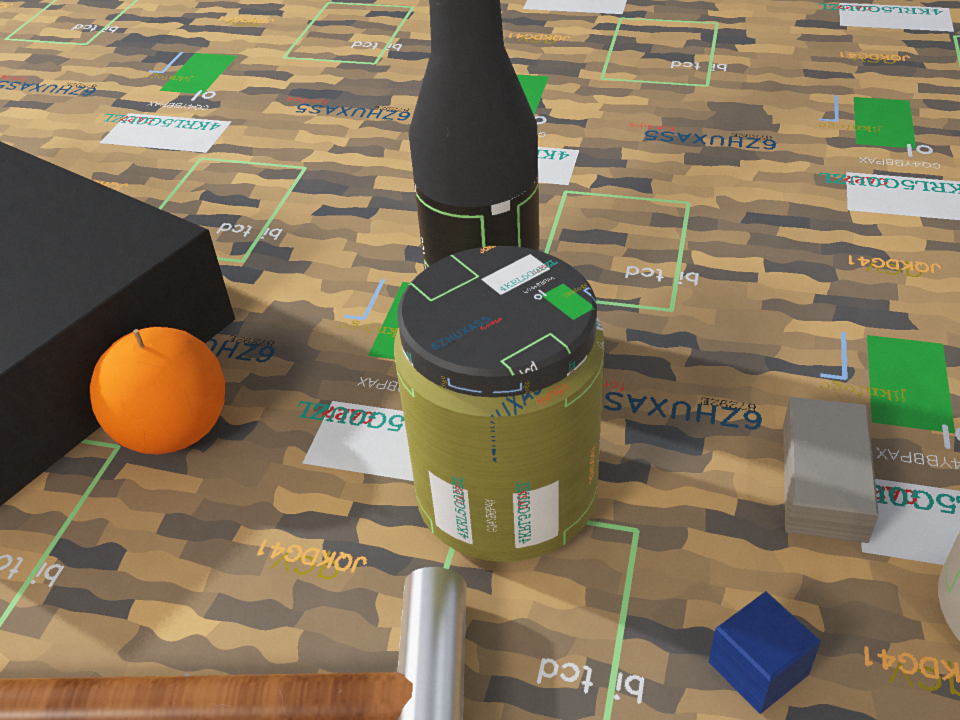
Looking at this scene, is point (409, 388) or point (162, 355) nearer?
point (409, 388)

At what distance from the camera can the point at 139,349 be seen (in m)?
0.474

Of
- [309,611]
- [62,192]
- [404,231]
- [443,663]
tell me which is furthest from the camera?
[404,231]

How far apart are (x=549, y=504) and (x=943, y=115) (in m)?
0.479

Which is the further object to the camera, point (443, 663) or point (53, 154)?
point (53, 154)

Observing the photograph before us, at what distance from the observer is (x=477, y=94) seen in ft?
1.387

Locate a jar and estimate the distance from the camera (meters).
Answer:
(502,400), 0.374 meters

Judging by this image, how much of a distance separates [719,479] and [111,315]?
314mm

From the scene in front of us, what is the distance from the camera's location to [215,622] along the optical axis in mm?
431

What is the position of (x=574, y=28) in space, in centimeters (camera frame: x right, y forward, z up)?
(8.0, 83.6, 28.2)

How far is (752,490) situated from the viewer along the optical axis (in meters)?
0.468

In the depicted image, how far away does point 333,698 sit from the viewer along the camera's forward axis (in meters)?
0.374

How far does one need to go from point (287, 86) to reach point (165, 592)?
18.63 inches

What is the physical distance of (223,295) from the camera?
56.3cm

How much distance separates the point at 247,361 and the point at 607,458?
0.210 m

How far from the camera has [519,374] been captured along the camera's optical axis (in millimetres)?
364

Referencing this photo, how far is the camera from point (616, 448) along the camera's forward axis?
49.1 centimetres

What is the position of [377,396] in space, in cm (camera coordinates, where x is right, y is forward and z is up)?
(-5.5, 52.7, -2.0)
